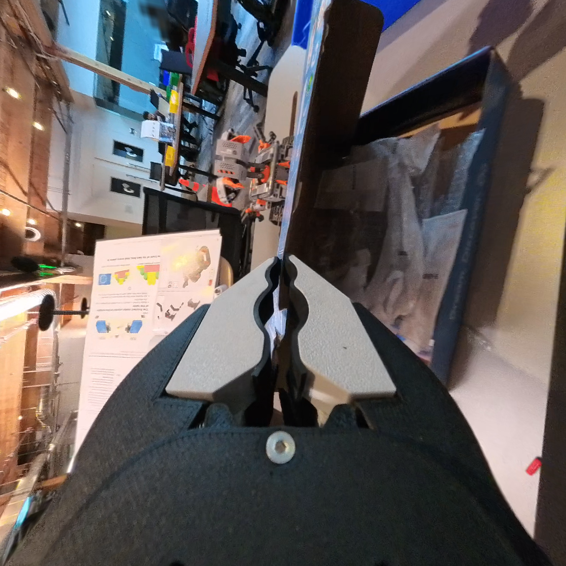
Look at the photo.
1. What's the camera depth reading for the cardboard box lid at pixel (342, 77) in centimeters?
20.1 cm
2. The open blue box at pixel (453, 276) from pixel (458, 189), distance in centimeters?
7.9 cm
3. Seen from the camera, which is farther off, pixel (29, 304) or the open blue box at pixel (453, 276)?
pixel (29, 304)
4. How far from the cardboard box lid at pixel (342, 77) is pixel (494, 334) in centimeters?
27.1 cm
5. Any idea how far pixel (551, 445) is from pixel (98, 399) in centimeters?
61.6 cm
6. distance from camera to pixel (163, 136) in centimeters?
403.3 cm
